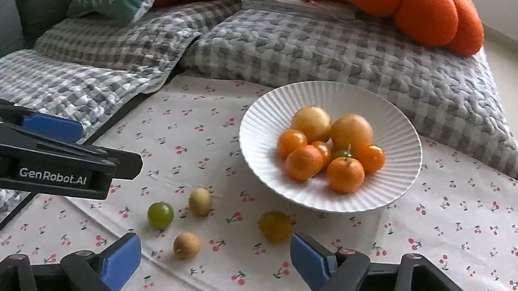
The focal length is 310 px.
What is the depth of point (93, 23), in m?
0.644
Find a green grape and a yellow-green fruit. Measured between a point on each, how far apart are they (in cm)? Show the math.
Green grape: at (160, 215), depth ~ 30.7 cm
Yellow-green fruit: at (274, 226), depth ~ 28.0 cm
Difference across the image ~ 11.2 cm
Depth difference = 30.7 - 28.0 = 2.7 cm
Distance = sqrt(difference across the image**2 + depth difference**2) = sqrt(11.2**2 + 2.7**2) = 11.5 cm
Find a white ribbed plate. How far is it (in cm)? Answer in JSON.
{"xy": [402, 151], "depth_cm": 29.7}
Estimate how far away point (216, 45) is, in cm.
47.1
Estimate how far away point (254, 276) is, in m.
0.268
